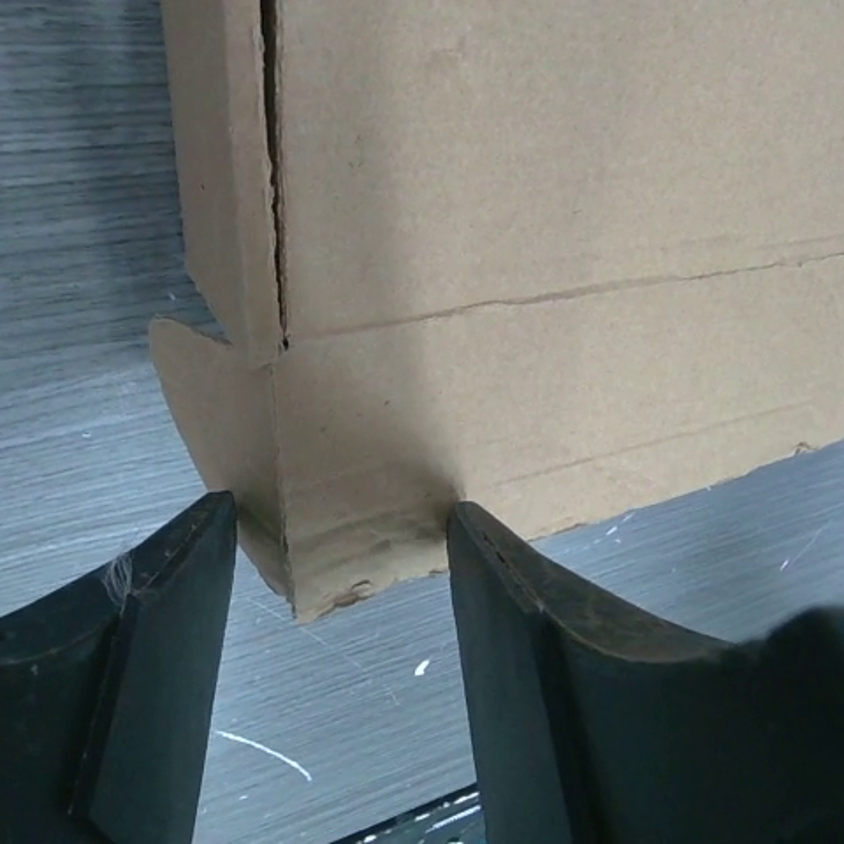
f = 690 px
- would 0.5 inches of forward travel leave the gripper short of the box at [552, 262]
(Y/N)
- Y
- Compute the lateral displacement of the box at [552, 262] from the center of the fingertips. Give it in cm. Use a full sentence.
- The lateral move that lines the hand up with the box at [552, 262] is 4.1 centimeters to the right.
